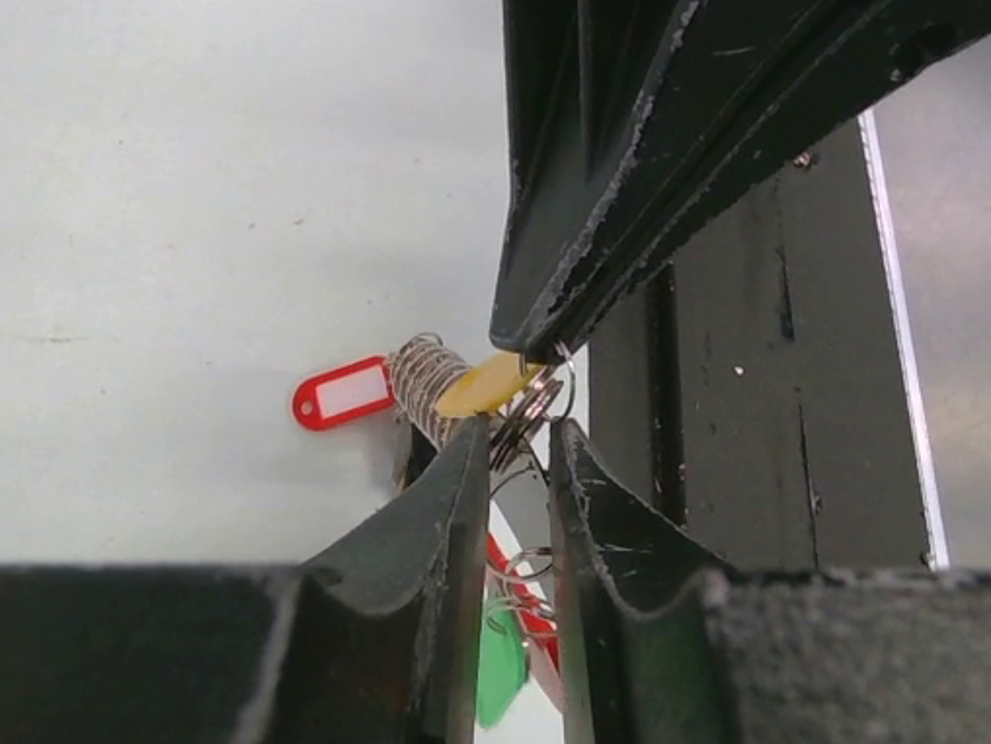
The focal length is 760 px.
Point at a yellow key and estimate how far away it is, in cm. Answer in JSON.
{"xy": [490, 385], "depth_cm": 15.9}
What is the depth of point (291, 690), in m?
0.036
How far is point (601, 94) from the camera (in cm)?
11.9
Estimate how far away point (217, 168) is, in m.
0.348
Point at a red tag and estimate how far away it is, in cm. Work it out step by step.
Location: (352, 391)
Endpoints: (333, 369), (350, 419)
Size in pixels = √((350 - 333)² + (419 - 369)²) = 53 px
Real size ≈ 2.2 cm
Depth = focal length · real size / size in pixels = 760 · 2.2 / 53 = 31.5 cm
